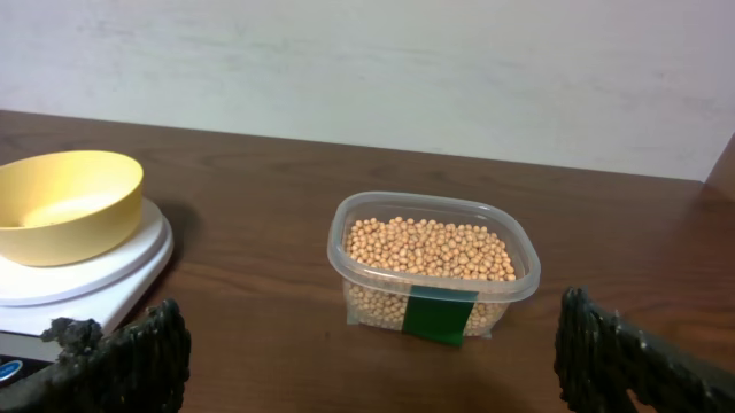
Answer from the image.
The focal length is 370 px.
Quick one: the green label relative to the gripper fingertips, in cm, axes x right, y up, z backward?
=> [5.4, -5.3, -18.6]
